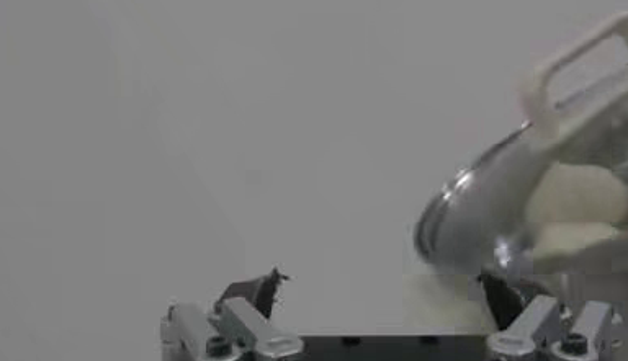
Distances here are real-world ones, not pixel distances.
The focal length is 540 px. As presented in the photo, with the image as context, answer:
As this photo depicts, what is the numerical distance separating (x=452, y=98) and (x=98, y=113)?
39.2cm

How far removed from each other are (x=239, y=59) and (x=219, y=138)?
88 millimetres

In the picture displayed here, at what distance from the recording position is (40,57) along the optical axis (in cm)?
55.3

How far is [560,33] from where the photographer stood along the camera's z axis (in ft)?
2.128

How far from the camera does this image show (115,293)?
580mm

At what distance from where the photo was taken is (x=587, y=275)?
0.682 ft

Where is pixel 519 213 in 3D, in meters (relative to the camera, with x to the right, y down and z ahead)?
(0.161, 0.025, 0.412)

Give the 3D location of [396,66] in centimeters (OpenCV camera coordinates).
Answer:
(9.7, -13.3, 61.6)

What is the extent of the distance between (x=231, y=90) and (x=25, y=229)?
249mm

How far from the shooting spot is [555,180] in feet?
1.328

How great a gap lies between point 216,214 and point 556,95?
43.9 cm

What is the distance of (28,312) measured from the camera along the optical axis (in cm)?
56.7

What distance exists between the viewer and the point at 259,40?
1.929ft

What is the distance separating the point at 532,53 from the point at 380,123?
0.217m

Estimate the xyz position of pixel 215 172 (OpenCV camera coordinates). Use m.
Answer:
(-0.105, -0.009, 0.589)

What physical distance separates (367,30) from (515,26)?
0.627 ft

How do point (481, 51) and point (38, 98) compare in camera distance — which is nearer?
point (38, 98)

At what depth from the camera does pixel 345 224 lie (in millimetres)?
616

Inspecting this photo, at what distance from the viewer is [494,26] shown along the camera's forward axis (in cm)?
63.4
